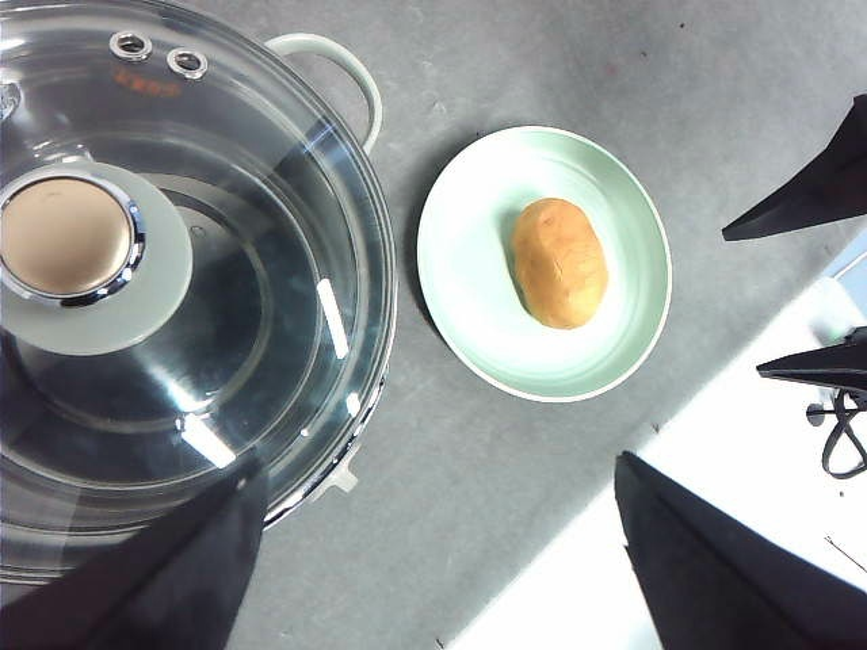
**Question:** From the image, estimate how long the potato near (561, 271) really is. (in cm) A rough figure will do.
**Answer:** Around 9cm, longest side.

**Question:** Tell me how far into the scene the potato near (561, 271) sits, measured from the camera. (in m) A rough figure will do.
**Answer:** Around 0.42m.

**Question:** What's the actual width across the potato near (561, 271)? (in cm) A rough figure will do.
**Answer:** I'd put it at 6cm.

